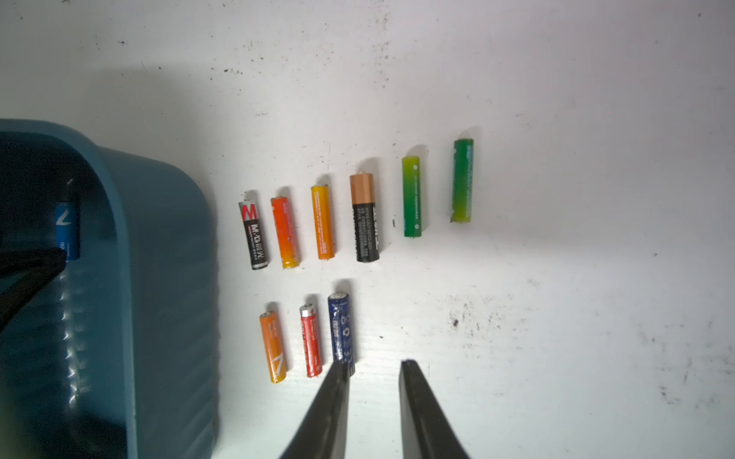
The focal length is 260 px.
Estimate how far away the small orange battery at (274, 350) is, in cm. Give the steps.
Actual size ≈ 4.5 cm
Edge pixels: (267, 312), (280, 381)
Size in the image = √((280 - 267)² + (381 - 312)²) = 70 px
Distance = focal length × actual size / size in the image = 260 × 4.5 / 70 = 16.7 cm
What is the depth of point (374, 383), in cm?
16.8
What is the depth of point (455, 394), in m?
0.159
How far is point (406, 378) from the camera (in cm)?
8.3
